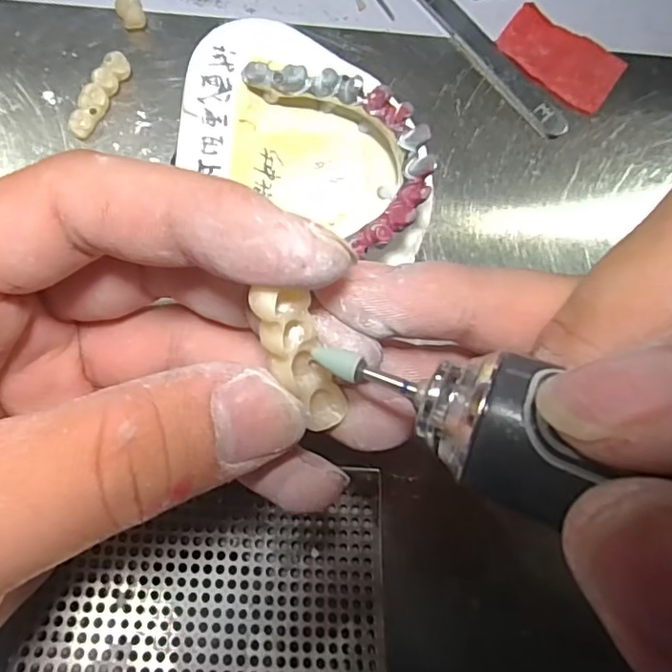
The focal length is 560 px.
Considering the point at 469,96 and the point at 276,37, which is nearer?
the point at 276,37

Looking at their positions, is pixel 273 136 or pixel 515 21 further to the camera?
pixel 515 21

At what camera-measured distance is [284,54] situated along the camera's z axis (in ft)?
0.46

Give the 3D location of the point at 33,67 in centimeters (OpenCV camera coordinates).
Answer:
(-10.5, -9.3, 17.2)

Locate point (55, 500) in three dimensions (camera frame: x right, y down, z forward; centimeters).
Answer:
(-4.1, 2.3, 7.9)

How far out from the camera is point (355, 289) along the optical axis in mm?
94

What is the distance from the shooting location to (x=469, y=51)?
0.20 metres

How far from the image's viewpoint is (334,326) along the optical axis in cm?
9.9

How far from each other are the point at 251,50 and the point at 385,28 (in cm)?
8.2

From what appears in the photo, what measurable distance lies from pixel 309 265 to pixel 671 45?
8.25 inches

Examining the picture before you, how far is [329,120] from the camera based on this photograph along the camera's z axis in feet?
0.46

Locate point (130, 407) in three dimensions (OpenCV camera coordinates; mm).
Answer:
(-33, 11, 86)

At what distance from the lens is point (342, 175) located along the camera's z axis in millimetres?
144

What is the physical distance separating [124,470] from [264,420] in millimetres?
24

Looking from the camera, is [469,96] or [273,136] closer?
[273,136]

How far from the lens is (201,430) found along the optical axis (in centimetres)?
9.1

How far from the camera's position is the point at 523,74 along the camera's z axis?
0.20 metres

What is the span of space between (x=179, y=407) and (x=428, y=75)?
0.16 m

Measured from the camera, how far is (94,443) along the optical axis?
0.08m

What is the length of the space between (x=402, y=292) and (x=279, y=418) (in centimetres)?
3.0

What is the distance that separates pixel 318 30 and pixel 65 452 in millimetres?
172
